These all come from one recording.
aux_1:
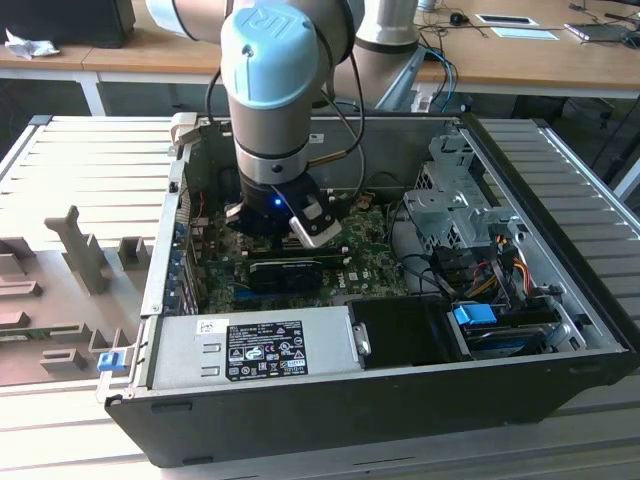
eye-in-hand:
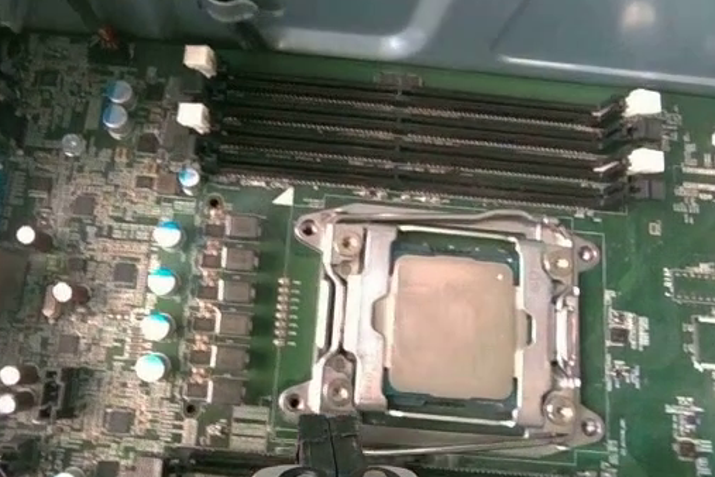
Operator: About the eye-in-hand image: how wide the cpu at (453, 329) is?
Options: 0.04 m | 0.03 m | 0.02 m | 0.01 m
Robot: 0.04 m
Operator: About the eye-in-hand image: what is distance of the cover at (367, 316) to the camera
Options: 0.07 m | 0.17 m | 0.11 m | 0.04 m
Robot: 0.17 m
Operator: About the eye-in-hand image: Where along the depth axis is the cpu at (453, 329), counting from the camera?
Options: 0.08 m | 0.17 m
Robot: 0.17 m
